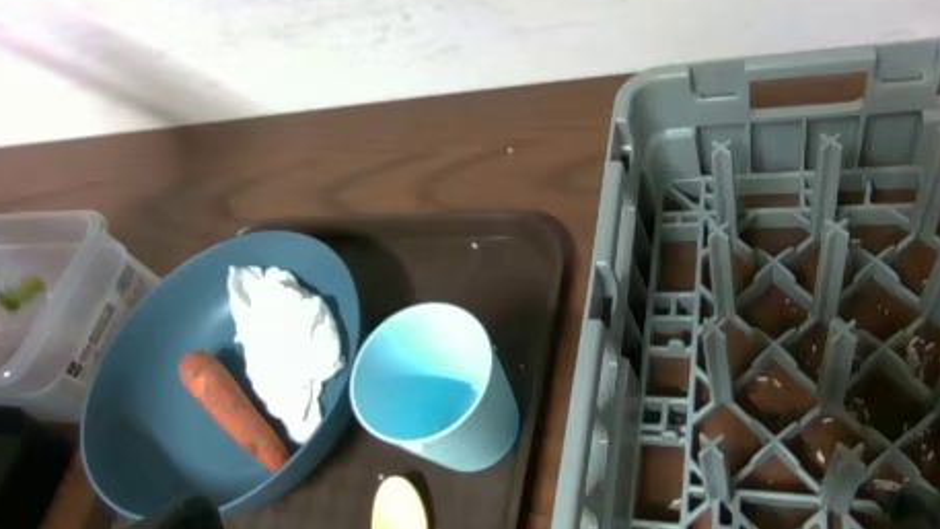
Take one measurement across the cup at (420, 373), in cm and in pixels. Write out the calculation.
Real size: about 9.3 cm
Endpoints: (362, 348), (519, 416)
Apparent size = sqrt((519 - 362)^2 + (416 - 348)^2) = 171 px
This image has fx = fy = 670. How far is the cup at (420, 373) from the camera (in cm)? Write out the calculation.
Distance from the camera = focal length * real size / apparent size = 670 * 9.3 / 171 = 36.4 cm
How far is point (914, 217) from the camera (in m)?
0.374
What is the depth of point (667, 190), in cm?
43.0
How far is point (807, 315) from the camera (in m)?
0.372
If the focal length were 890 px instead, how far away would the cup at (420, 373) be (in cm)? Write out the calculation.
Distance from the camera = focal length * real size / apparent size = 890 * 9.3 / 171 = 48.4 cm
